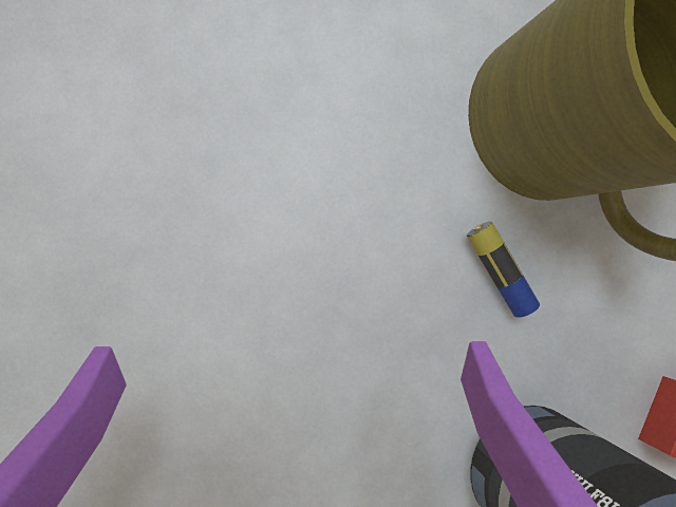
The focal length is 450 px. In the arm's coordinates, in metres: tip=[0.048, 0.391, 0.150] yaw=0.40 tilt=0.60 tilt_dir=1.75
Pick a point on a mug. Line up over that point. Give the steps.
Mug: pixel (583, 108)
Going straight down, the gripper lands at: (279, 314)
Error right in the picture: about 0.102 m
Error up in the picture: about 0.080 m
Picture right, in the arm's axes = (cos(yaw), sin(yaw)) = (cos(0.40), sin(0.40)) = (0.921, 0.389)
Picture up, in the arm's axes = (-sin(yaw), cos(yaw)) = (-0.389, 0.921)
Move = error right * picture right + error up * picture up = 0.102 * (0.921, 0.389) + 0.080 * (-0.389, 0.921) = (0.063, 0.113) m
Goal = tip + move = (0.048, 0.391) + (0.063, 0.113) = (0.111, 0.504) m
Distance to move = sqrt(0.063^2 + 0.113^2) = 0.129 m
Lined up to begin with (within 0.02 m)? 0.129 >= 0.02, so no
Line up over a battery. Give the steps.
Battery: pixel (503, 269)
Going straight down, the gripper lands at: (279, 314)
Error right in the picture: about 0.109 m
Error up in the picture: about 0.020 m
Picture right, in the arm's axes = (cos(yaw), sin(yaw)) = (cos(0.40), sin(0.40)) = (0.921, 0.389)
Picture up, in the arm's axes = (-sin(yaw), cos(yaw)) = (-0.389, 0.921)
Move = error right * picture right + error up * picture up = 0.109 * (0.921, 0.389) + 0.020 * (-0.389, 0.921) = (0.093, 0.061) m
Goal = tip + move = (0.048, 0.391) + (0.093, 0.061) = (0.141, 0.452) m
Distance to move = sqrt(0.093^2 + 0.061^2) = 0.111 m
Lined up to begin with (within 0.02 m)? 0.111 >= 0.02, so no
